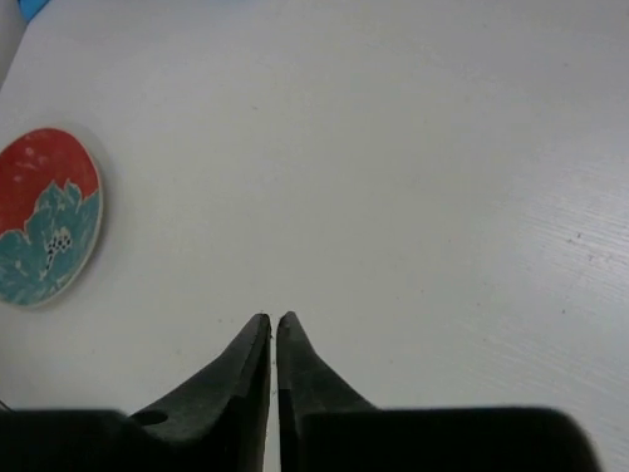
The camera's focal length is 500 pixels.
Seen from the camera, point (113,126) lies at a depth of 57 centimetres.
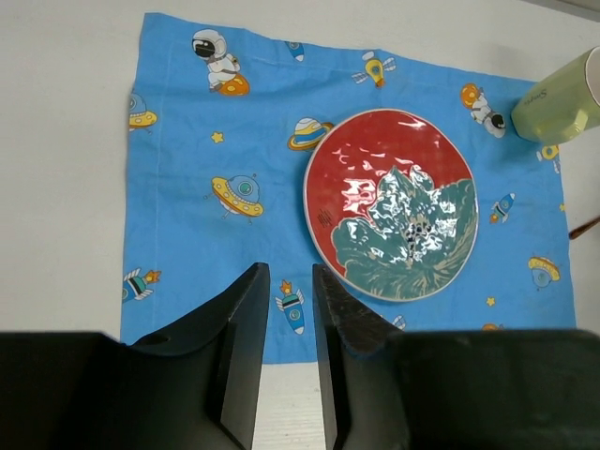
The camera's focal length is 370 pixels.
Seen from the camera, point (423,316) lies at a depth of 42 centimetres.
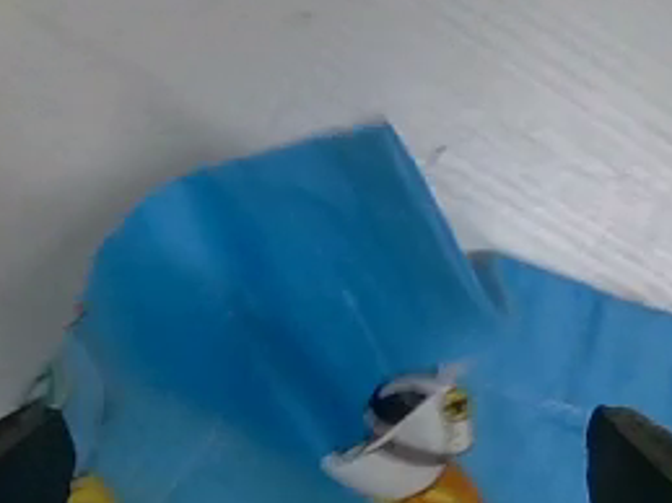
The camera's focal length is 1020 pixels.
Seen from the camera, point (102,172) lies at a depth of 21 centimetres.
